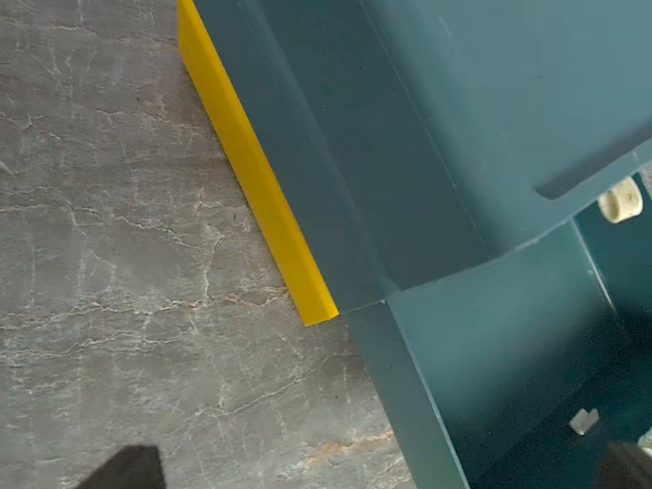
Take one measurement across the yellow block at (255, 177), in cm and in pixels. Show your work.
Actual size ≈ 19.7 cm
Edge pixels: (177, 9), (322, 321)
Apparent size = √((322 - 177)² + (321 - 9)²) = 344 px
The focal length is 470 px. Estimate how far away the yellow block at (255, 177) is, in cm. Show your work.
Depth = focal length · actual size / apparent size = 470 · 19.7 / 344 = 26.9 cm
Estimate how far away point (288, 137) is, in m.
0.208
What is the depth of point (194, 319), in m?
0.290
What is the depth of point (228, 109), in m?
0.269
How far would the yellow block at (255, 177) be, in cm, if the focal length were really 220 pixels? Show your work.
Depth = focal length · actual size / apparent size = 220 · 19.7 / 344 = 12.6 cm
